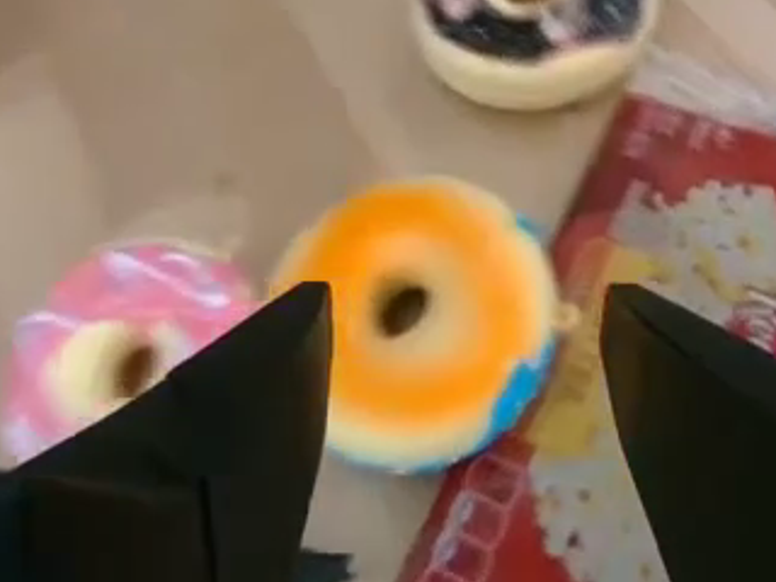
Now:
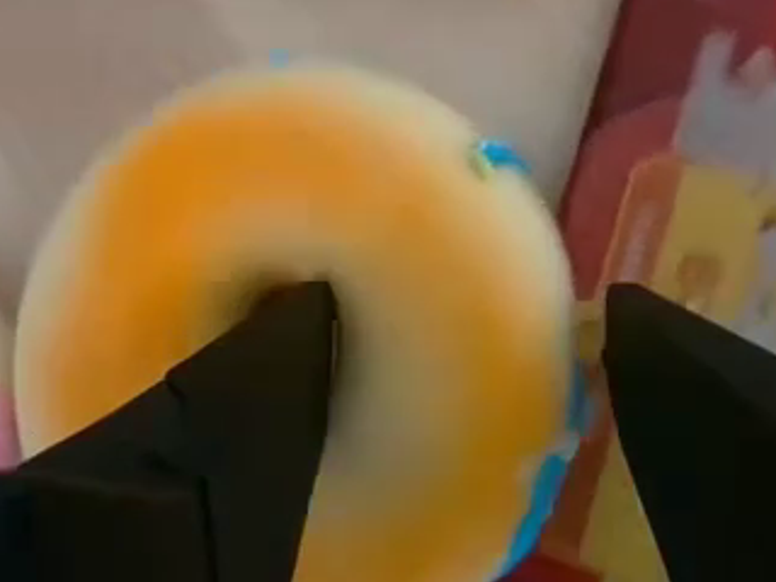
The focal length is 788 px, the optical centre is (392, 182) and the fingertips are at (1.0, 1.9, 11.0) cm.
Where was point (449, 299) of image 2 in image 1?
[488, 286]
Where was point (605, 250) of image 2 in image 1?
[565, 281]
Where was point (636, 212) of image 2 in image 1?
[585, 265]
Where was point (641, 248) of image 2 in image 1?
[586, 283]
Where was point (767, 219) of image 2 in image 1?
[654, 277]
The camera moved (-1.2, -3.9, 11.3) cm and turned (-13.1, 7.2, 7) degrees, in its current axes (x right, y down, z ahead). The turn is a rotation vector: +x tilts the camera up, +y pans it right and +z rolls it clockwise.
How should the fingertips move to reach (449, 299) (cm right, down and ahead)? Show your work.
Same point in image 1: (488, 286)
Lens distortion: small
Corrected for the turn = (488, 286) rotated by (13.1, -7.2, -7) degrees = (389, 99)
Parallax in y = 99 - 299 = -200 px
Pixels from centre = 99 - 182 = -83 px
Depth = (focal length * move down - pixels from centre * move ahead) / parallax = (788 * (-3.9) - (-83) * 11.3) / (-200) = (-3073.2 - (-937.9)) / (-200) = -2135.3 / (-200) = 10.7 cm
Right of the camera = (x - centre x) * depth / focal length = (449 - 392) * 10.7 / 788 = 0.8 cm
Down from the camera = (y - centre y) * depth / focal length = (299 - 182) * 10.7 / 788 = 1.6 cm
From the fingertips = (right, down, depth) - fingertips = (0.8, 1.6, 10.7) - (1.0, 1.9, 11.0) = (-0.2, -0.3, -0.3) cm
Between the fingers? yes
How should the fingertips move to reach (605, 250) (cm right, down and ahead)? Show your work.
Same point in image 1: (565, 281)
Lens distortion: small
Corrected for the turn = (565, 281) rotated by (13.1, -7.2, -7) degrees = (463, 85)
Parallax in y = 85 - 250 = -165 px
Pixels from centre = 85 - 182 = -97 px
Depth = (focal length * move down - pixels from centre * move ahead) / parallax = (788 * (-3.9) - (-97) * 11.3) / (-165) = (-3073.2 - (-1096.1)) / (-165) = -1977.1 / (-165) = 12.0 cm
Right of the camera = (x - centre x) * depth / focal length = (605 - 392) * 12.0 / 788 = 3.2 cm
Down from the camera = (y - centre y) * depth / focal length = (250 - 182) * 12.0 / 788 = 1.0 cm
From the fingertips = (right, down, depth) - fingertips = (3.2, 1.0, 12.0) - (1.0, 1.9, 11.0) = (2.2, -0.9, 1.0) cm
Between the fingers? maybe
